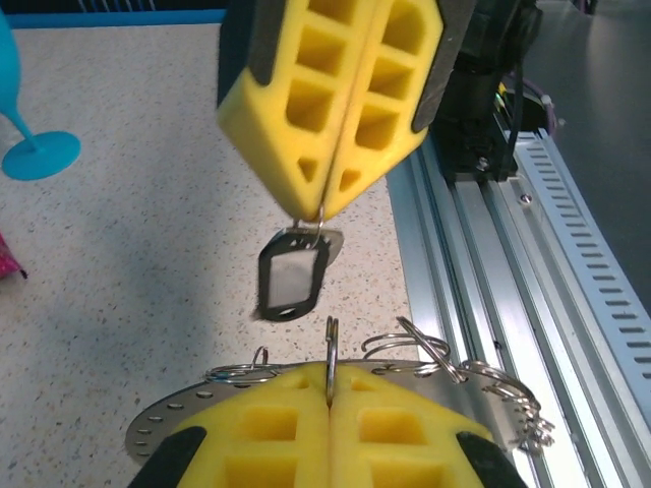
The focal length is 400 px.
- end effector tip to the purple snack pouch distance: 0.308 meters
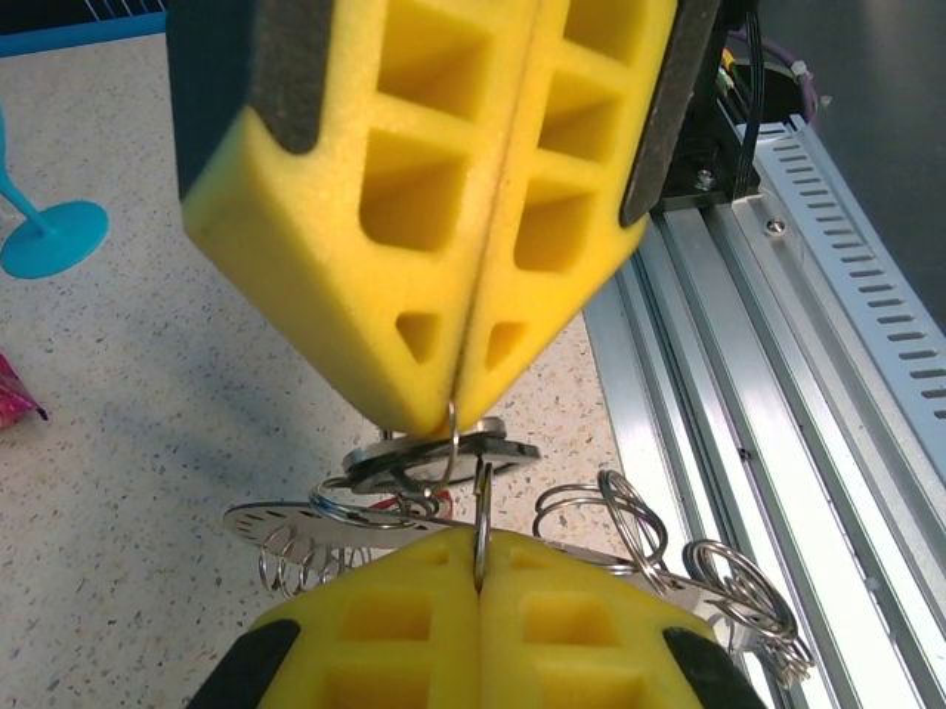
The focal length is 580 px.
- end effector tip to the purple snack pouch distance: 0.308 meters
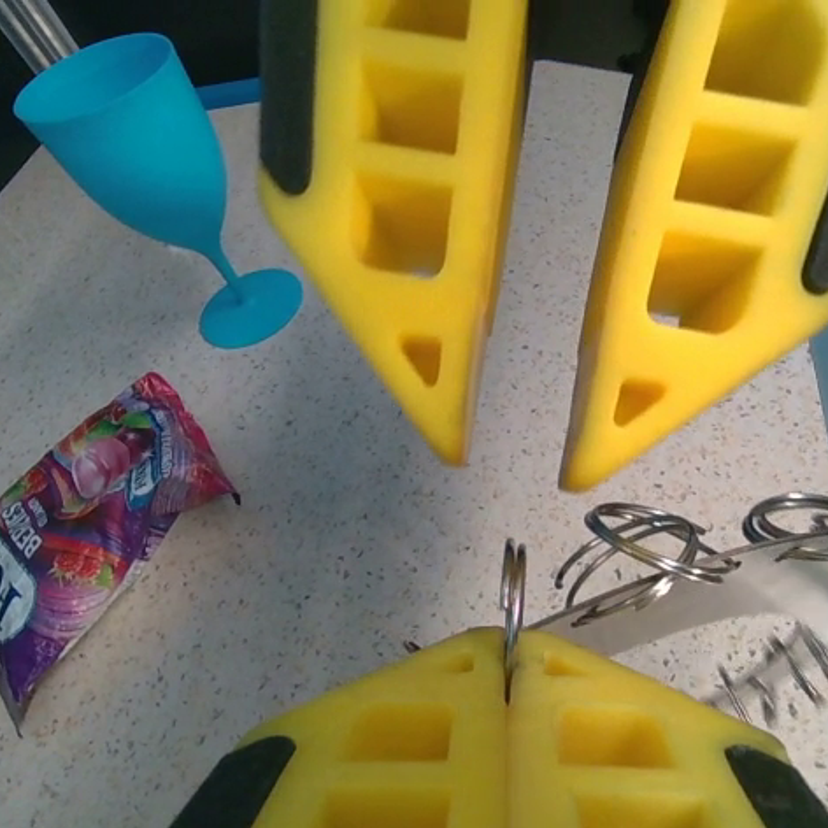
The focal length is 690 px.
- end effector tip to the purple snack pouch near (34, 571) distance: 0.323 meters
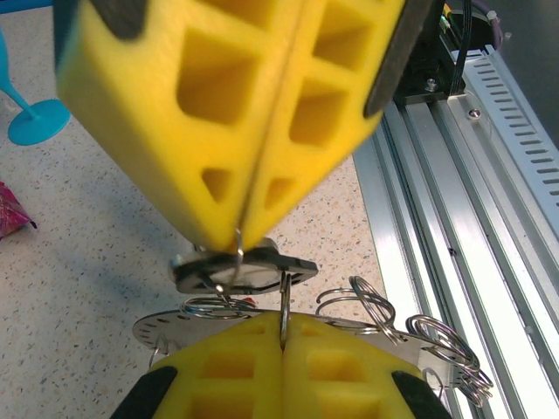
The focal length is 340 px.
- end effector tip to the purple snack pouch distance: 0.306 meters
